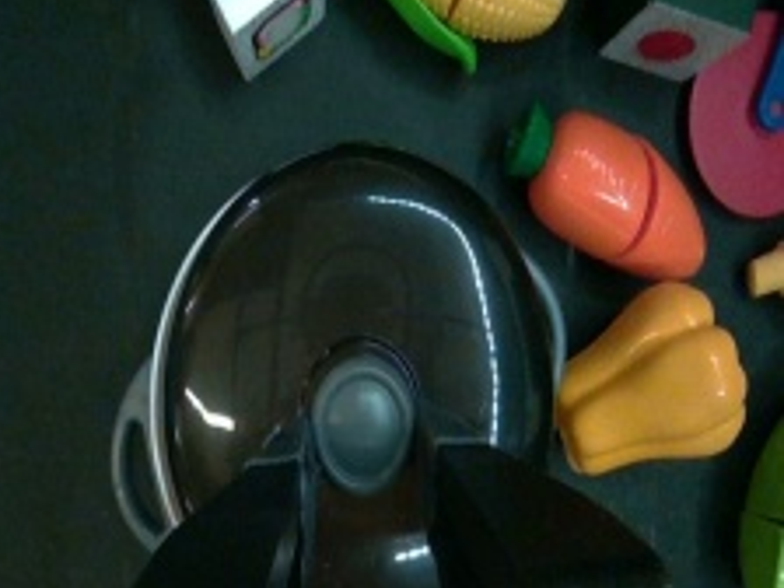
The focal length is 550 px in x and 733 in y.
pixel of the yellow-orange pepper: column 652, row 372
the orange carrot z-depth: 20.5 centimetres
